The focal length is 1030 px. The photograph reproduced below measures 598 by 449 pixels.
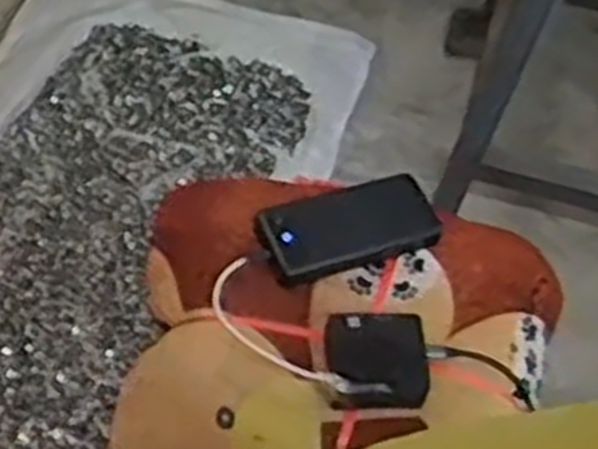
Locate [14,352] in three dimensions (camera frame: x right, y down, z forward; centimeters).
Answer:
(-36.4, 16.4, 129.0)

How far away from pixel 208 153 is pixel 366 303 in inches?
27.19

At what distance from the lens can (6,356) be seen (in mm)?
1287

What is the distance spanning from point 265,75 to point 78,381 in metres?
0.605

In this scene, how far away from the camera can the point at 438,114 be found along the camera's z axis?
5.245 ft

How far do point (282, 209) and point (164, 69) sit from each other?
787mm

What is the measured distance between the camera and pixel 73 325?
4.354 ft

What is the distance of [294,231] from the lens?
885 mm

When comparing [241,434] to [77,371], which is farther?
[77,371]

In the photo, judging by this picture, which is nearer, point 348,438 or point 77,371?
point 348,438

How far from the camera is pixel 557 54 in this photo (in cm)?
171.4

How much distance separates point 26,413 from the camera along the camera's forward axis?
1241mm

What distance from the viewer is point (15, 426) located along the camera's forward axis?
4.037 feet

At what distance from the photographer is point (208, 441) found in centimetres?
82.1

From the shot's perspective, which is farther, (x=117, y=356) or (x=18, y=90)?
(x=18, y=90)

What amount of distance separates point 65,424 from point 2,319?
7.04 inches

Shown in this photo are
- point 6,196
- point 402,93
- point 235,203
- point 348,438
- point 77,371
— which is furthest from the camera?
point 402,93

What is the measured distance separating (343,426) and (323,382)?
0.124ft

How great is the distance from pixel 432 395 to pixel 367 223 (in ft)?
0.540

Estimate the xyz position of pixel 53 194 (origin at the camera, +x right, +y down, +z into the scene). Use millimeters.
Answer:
(-352, -43, 1452)

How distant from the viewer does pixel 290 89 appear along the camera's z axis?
1.616 m

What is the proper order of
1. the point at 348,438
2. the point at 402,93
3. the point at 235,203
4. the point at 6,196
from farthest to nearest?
the point at 402,93
the point at 6,196
the point at 235,203
the point at 348,438

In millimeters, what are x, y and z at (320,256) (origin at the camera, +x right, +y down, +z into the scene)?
(18, 27, 878)
